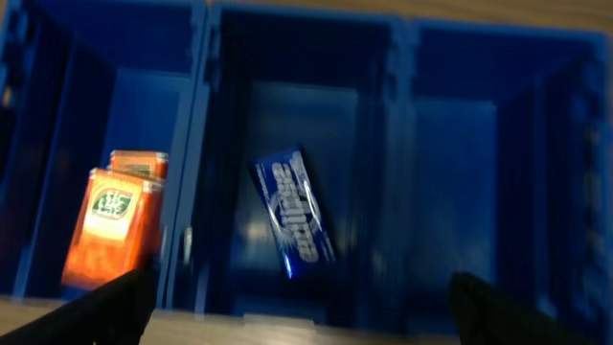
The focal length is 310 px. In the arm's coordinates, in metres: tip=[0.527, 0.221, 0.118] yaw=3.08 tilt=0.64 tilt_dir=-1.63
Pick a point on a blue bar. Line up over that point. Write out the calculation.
Blue bar: pixel (294, 211)
Going straight down, the gripper lands at: (305, 247)
Gap right in the picture ≈ -0.007 m
Gap up in the picture ≈ 0.023 m
Picture right, in the arm's axes = (cos(yaw), sin(yaw)) = (cos(3.08), sin(3.08)) = (-0.998, 0.062)
Picture up, in the arm's axes = (-sin(yaw), cos(yaw)) = (-0.062, -0.998)
Move = gap right * picture right + gap up * picture up = -0.007 * (-0.998, 0.062) + 0.023 * (-0.062, -0.998) = (0.006, -0.023) m
Target = tip + move = (0.527, 0.221) + (0.006, -0.023) = (0.533, 0.198) m
Distance to move = sqrt(0.006^2 + (-0.023)^2) = 0.024 m
Lined up before moving (within 0.02 m)? 0.024 >= 0.02, so no
